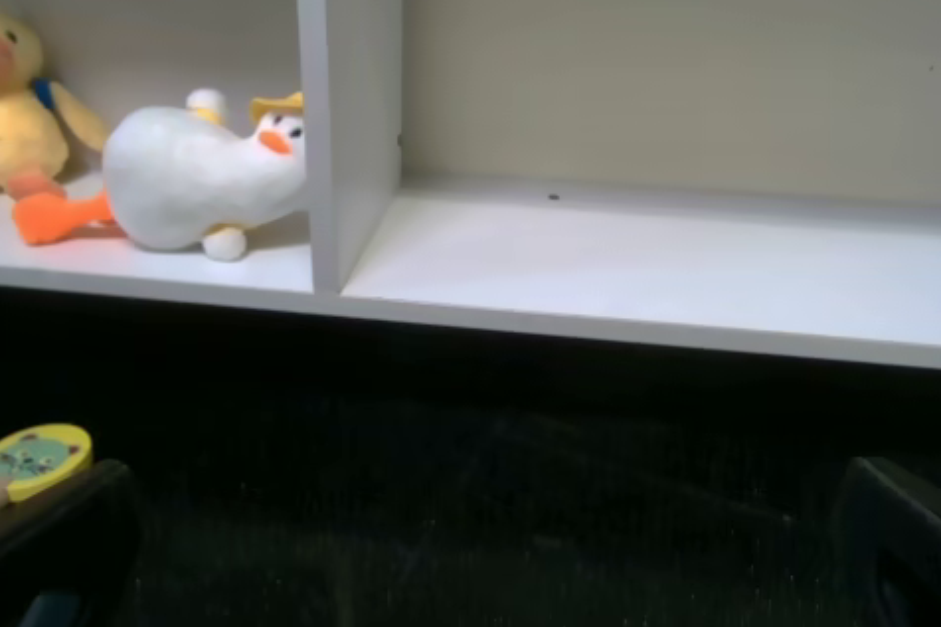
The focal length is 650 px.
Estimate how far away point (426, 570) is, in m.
0.284
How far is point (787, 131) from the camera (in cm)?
46.1
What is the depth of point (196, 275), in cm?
33.5
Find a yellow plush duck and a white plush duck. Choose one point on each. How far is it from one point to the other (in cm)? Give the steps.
Yellow plush duck: at (8, 147), depth ~ 40.8 cm
White plush duck: at (202, 184), depth ~ 32.8 cm
Offset across the image ~ 15.8 cm
Depth offset = 40.8 - 32.8 = 8.0 cm
Total distance = sqrt(offset across the image**2 + depth offset**2) = sqrt(15.8**2 + 8.0**2) = 17.7 cm
